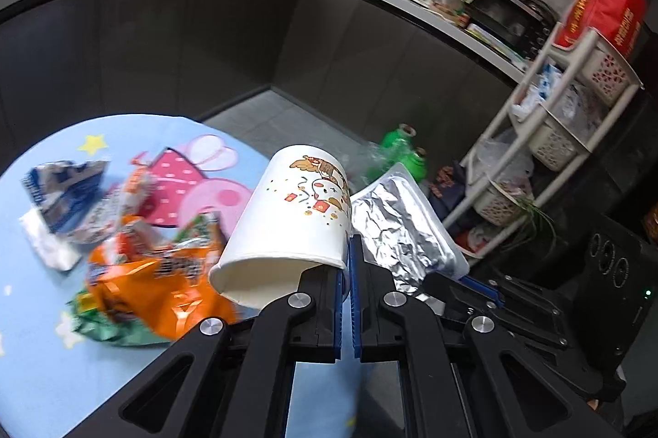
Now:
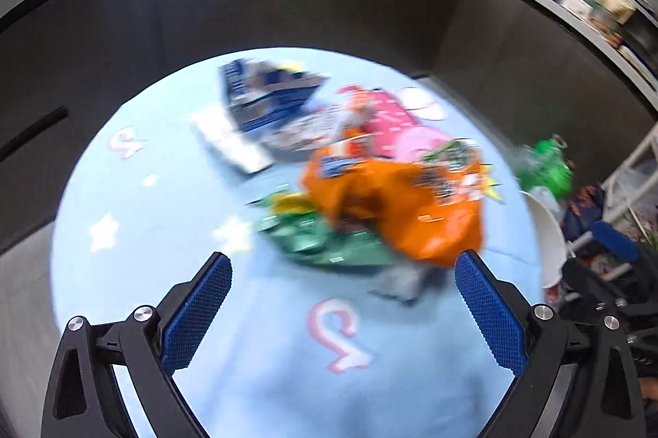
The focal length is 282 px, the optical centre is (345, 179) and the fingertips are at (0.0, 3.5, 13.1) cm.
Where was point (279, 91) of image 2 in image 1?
[72, 186]
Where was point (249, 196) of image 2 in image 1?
[68, 294]
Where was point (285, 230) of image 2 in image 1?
[90, 325]
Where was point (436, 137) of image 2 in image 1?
[223, 188]
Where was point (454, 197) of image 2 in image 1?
[200, 277]
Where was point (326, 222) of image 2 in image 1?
[109, 318]
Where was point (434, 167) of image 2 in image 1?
[176, 253]
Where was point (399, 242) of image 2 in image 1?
[157, 329]
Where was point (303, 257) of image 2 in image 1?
[112, 342]
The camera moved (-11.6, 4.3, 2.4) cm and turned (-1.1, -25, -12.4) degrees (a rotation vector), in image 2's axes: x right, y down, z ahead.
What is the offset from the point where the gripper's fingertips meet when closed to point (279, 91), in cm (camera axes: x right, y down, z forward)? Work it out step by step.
In image 1: (72, 186)
Lens distortion: too large to triangulate
Estimated depth ≈ 28.7 cm
Right of the camera ≈ -7.1 cm
Down from the camera ≈ -9.4 cm
Offset = (right, down, depth) - fingertips = (-7.1, -9.4, 28.7) - (0.0, 3.5, 13.1) = (-7.1, -12.9, 15.6) cm
If I closed now, would that point be between the fingertips? no
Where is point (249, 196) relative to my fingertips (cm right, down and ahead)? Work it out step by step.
In image 1: (68, 294)
Lens distortion: too large to triangulate
Estimated depth ≈ 24.8 cm
Right of the camera ≈ -8.8 cm
Down from the camera ≈ 1.6 cm
Offset = (right, down, depth) - fingertips = (-8.8, 1.6, 24.8) - (0.0, 3.5, 13.1) = (-8.8, -1.9, 11.7) cm
If I closed now, would that point be between the fingertips? no
